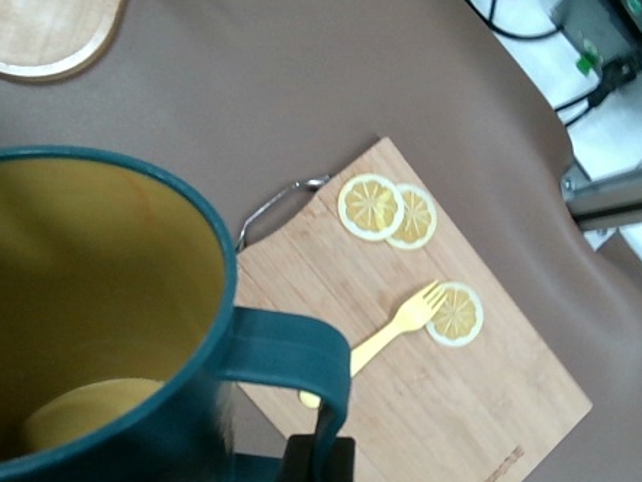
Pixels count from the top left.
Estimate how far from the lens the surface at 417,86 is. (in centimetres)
53.5 cm

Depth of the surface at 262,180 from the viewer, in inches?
19.8 in

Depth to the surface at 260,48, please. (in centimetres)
51.4 cm

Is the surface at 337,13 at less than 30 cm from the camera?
no

